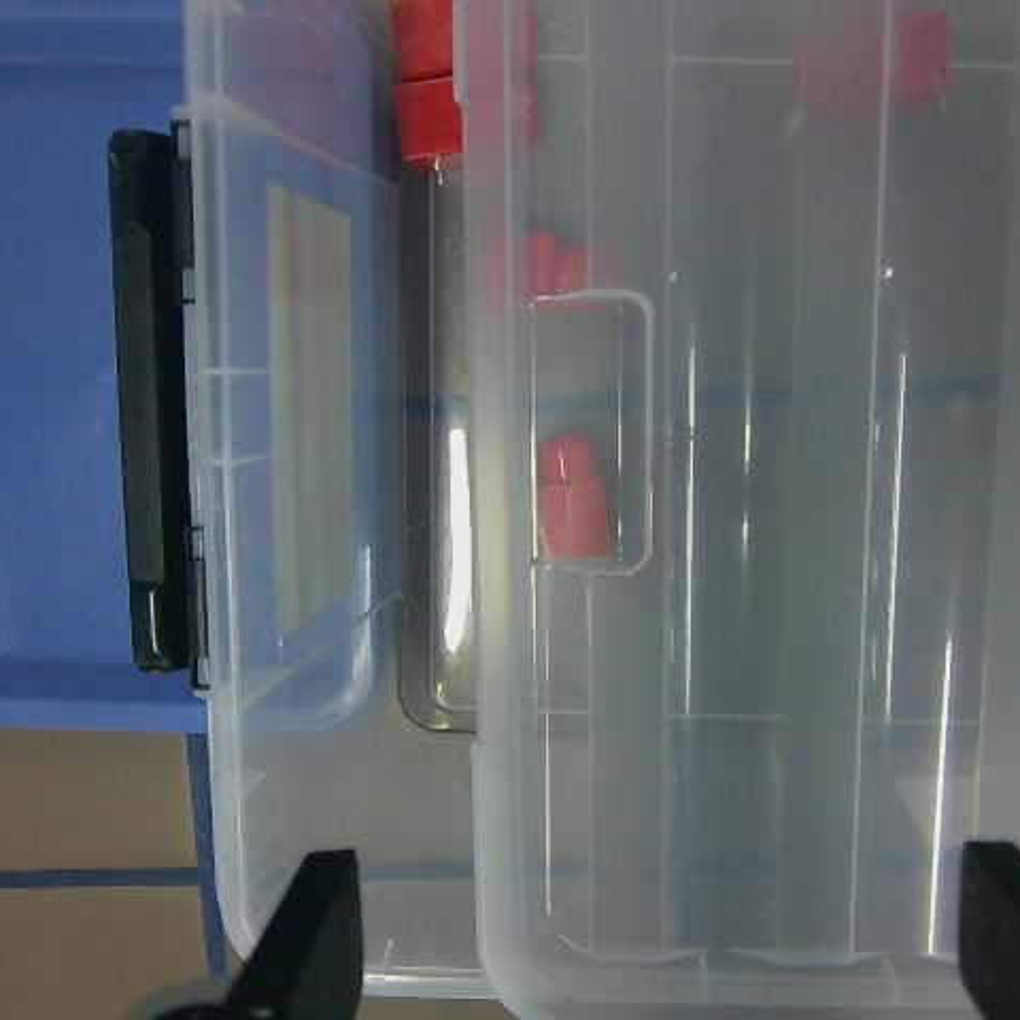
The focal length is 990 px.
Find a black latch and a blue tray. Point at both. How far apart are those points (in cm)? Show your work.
Black latch: at (149, 160), depth ≈ 30.8 cm
Blue tray: at (11, 94), depth ≈ 44.6 cm
Difference across the image ≈ 14.8 cm
Depth difference = 44.6 - 30.8 = 13.8 cm
Straight-line distance = √(difference across the image² + depth difference²) = √(14.8² + 13.8²) = 20.2 cm
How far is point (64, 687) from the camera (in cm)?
47.7
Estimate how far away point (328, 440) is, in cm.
37.5
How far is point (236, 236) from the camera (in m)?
0.297
